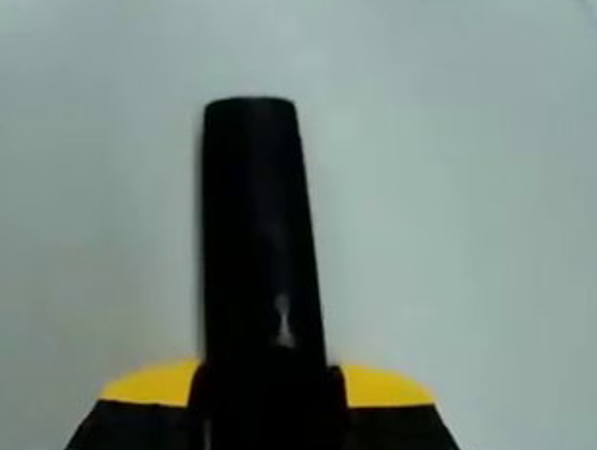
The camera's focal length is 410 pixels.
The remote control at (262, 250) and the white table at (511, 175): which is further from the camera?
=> I think the white table.
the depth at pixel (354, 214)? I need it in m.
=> 0.152 metres or so.
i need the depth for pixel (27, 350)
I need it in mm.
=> Looks like 120 millimetres.
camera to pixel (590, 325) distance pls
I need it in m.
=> Roughly 0.147 metres.
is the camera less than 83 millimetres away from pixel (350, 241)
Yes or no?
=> no
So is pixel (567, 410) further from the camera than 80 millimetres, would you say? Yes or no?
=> yes
